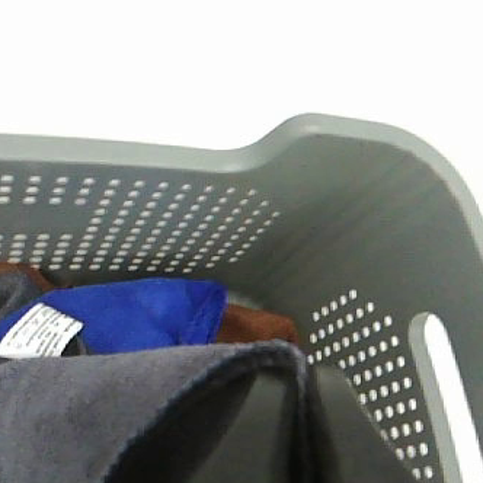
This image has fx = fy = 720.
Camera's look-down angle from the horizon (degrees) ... 60
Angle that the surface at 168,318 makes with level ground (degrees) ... 9
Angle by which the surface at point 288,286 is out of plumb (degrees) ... 10
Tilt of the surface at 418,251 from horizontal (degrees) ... 85
